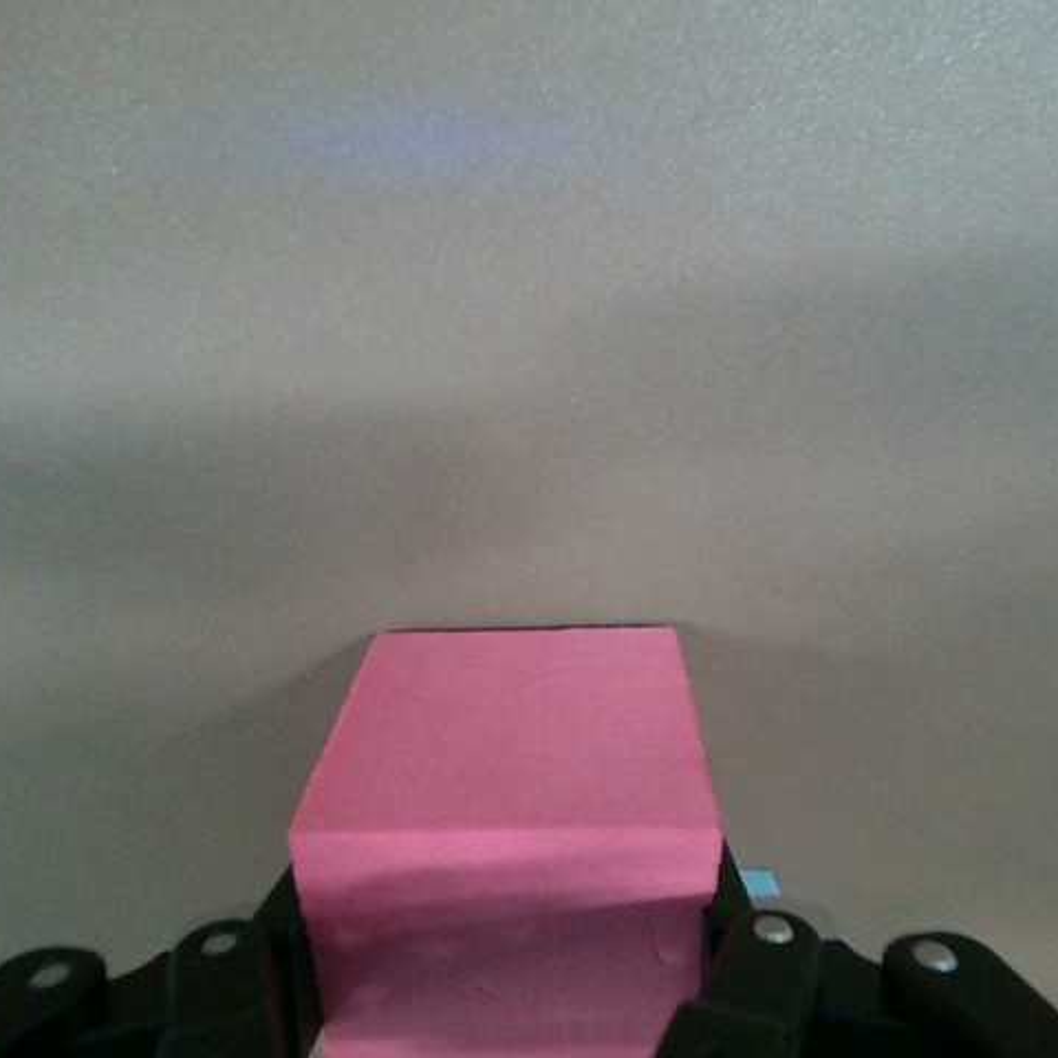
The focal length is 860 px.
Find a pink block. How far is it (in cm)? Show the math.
Location: (510, 836)
Endpoints: (292, 843), (719, 843)
Apparent size = 719 - 292 = 427 px
Actual size ≈ 5.7 cm
Depth = focal length * actual size / apparent size = 860 * 5.7 / 427 = 11.5 cm
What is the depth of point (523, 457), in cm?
16.2
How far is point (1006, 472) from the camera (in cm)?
16.8
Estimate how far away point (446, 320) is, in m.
0.154
